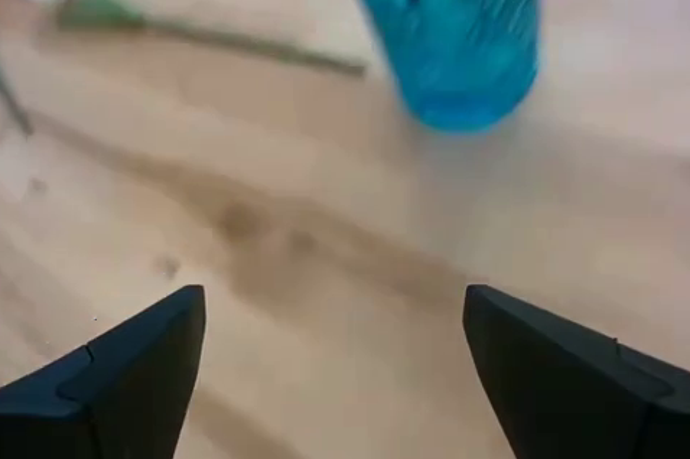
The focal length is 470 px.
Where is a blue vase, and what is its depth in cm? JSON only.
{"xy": [453, 19], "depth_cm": 15.6}
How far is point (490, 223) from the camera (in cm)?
19.5
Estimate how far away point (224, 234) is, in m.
0.251
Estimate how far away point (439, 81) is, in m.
0.188
